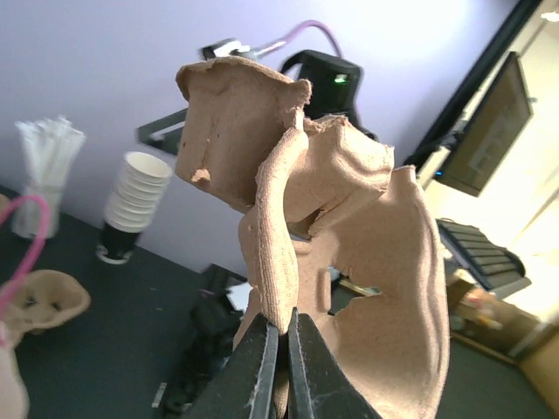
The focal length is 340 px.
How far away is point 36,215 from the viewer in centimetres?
63.8

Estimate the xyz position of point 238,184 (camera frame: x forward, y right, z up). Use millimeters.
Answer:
(135, -16, 11)

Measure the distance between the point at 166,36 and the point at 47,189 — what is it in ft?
1.239

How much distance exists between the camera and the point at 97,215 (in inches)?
32.82

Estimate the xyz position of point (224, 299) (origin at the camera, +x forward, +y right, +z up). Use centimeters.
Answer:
(55.5, -9.0, -14.3)

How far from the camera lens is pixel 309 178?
0.124 metres

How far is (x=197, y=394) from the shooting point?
550 millimetres

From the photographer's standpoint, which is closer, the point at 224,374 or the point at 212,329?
the point at 224,374

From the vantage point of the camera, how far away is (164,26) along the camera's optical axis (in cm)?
68.2

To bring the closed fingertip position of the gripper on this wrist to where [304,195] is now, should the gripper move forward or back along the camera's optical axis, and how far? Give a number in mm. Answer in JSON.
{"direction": "forward", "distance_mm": 34}

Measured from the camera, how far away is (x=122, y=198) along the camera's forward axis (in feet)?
2.112

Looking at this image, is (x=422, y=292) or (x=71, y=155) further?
(x=71, y=155)

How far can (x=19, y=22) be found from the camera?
2.226 feet

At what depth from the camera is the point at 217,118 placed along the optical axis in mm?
135

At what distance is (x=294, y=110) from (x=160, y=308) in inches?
25.67

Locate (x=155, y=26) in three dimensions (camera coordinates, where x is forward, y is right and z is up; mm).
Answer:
(682, -252, 371)

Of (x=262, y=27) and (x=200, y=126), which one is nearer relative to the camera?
(x=200, y=126)

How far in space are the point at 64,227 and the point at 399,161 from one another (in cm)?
74.9

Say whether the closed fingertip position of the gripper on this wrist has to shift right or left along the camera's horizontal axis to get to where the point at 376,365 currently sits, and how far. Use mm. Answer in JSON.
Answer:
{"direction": "right", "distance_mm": 40}

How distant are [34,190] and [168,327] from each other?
35.0 cm

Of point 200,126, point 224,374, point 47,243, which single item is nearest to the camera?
point 224,374

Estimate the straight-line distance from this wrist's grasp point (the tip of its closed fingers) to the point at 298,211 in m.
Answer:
0.053

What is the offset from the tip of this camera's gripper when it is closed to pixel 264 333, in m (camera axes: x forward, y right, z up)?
(-0.019, -0.004, 0.006)

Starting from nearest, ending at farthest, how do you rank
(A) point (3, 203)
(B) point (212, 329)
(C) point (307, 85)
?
(C) point (307, 85)
(B) point (212, 329)
(A) point (3, 203)

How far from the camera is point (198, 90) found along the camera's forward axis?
139 mm

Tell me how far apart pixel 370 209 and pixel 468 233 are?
0.663 m

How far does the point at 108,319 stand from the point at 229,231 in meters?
0.344
